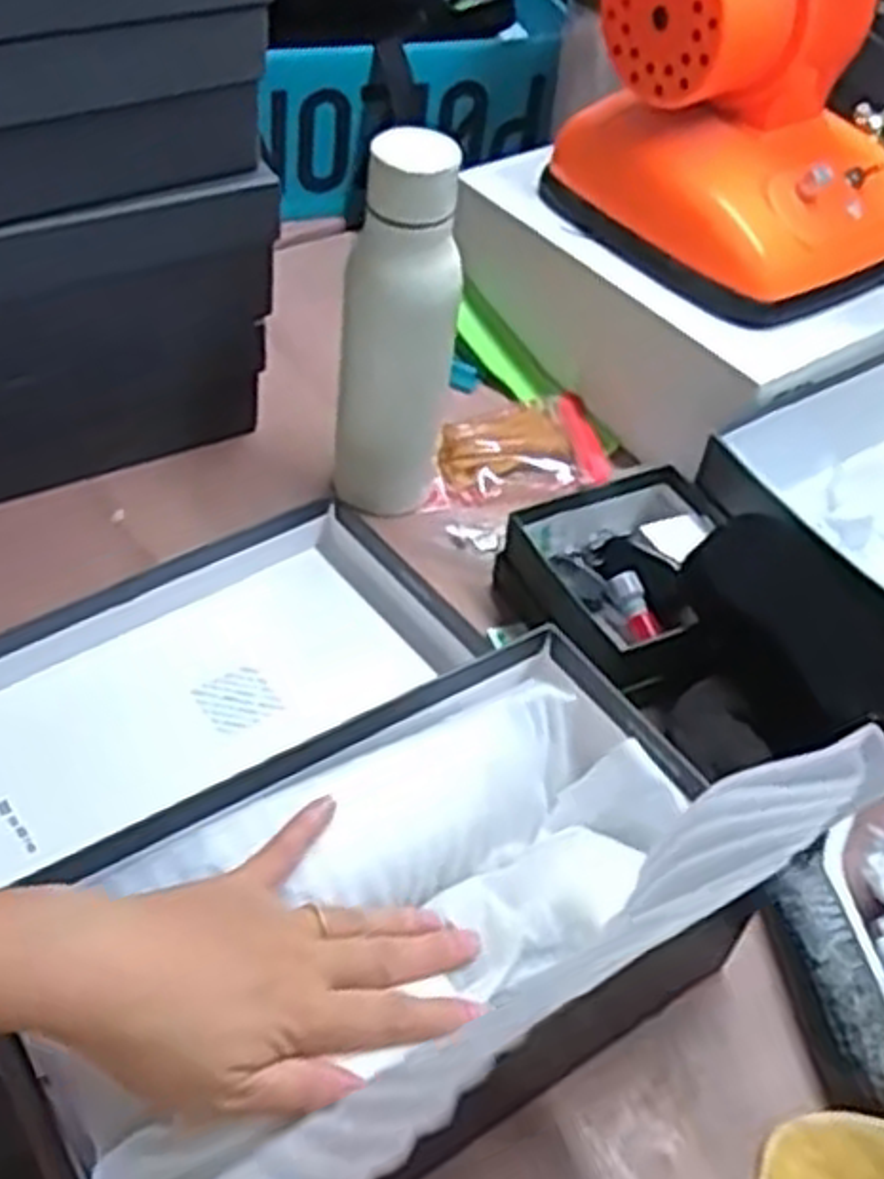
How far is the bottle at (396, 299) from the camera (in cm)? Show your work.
Endpoints: (415, 127), (384, 520)
Real size: about 22.8 cm
Size in pixels = sqrt((415 - 384)^2 + (520 - 127)^2) = 394 px
Focal length: about 1190 px
Distance = focal length * real size / size in pixels = 1190 * 22.8 / 394 = 68.9 cm
